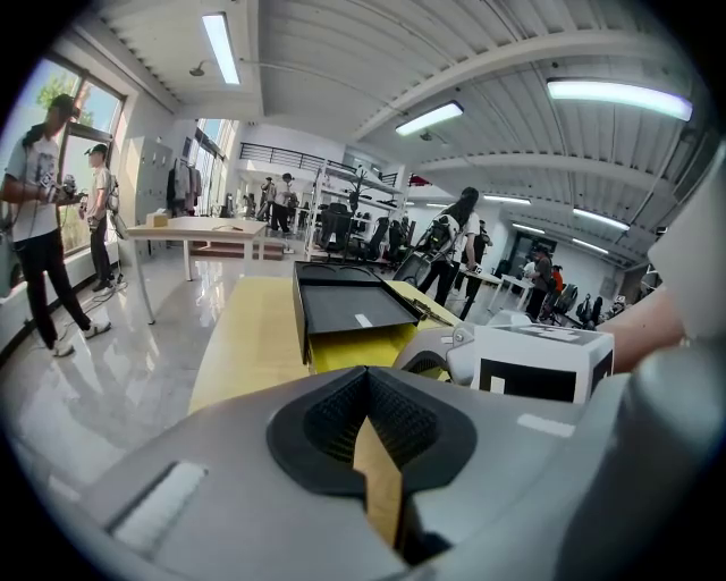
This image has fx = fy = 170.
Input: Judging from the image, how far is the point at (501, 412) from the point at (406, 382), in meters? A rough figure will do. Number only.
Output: 0.05
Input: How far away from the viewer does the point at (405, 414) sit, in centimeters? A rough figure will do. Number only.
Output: 7
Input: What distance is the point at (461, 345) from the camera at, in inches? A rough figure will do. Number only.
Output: 5
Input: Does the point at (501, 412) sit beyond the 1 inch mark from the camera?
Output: Yes.
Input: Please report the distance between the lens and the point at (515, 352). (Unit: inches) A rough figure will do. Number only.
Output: 4
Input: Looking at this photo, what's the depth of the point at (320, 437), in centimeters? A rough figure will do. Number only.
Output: 6
